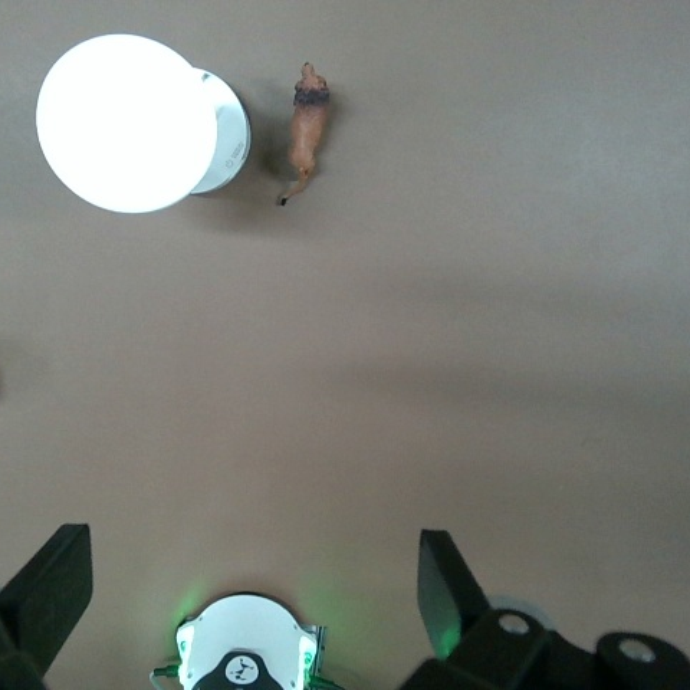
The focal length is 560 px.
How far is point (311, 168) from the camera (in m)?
0.545
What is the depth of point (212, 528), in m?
0.707
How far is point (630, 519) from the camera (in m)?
0.692
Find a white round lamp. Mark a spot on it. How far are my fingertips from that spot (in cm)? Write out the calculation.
Where the fingertips would meet: at (255, 561), depth ~ 16.4 cm
White round lamp: at (140, 130), depth ~ 36.6 cm
Forward = object depth - fingertip depth = 36.6 - 16.4 = 20.2 cm
Right of the fingertips ~ -8.9 cm
Down from the fingertips ~ -20.8 cm
Distance = sqrt(forward**2 + right**2 + down**2) = sqrt(20.2**2 + (-8.9)**2 + (-20.8)**2) = 30.3 cm
